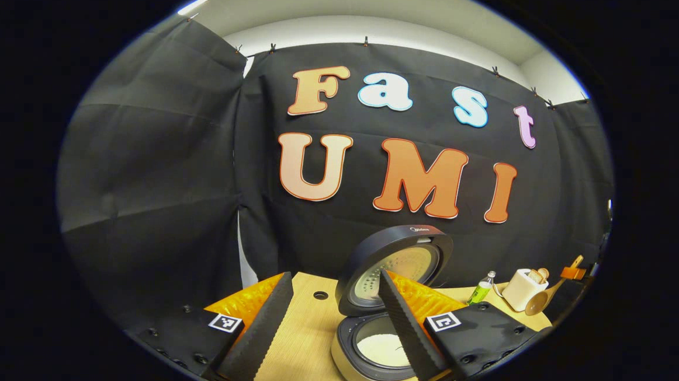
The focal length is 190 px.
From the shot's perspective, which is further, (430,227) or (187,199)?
(187,199)

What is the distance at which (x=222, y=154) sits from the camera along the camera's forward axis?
75.6cm

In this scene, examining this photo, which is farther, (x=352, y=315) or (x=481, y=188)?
(x=481, y=188)

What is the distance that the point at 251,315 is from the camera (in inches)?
2.87

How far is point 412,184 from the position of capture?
0.671 metres

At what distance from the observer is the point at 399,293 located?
104 millimetres

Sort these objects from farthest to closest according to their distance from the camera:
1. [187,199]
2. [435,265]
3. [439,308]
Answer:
[187,199] > [435,265] > [439,308]

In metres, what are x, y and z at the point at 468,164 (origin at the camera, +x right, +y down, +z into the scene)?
(0.528, -0.125, 0.626)

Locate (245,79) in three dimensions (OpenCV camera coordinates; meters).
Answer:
(-0.537, -0.736, 0.796)

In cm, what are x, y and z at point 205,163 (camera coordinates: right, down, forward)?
(-57.8, -14.0, 64.9)

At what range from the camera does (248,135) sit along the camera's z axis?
83.1cm

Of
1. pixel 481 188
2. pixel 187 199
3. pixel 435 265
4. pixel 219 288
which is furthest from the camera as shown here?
pixel 219 288

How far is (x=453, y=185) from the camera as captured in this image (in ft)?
2.112

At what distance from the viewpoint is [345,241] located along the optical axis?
0.767m

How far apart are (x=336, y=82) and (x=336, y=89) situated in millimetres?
48

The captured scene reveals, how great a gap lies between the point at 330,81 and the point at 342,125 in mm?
276

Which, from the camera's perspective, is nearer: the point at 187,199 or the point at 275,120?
the point at 187,199

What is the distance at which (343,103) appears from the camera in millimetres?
718

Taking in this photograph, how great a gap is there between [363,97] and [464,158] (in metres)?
0.508

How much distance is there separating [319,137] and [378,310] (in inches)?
27.68

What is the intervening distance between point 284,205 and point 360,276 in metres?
0.640

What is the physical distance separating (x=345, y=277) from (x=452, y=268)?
27.47 inches

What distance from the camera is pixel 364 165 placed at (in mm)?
704
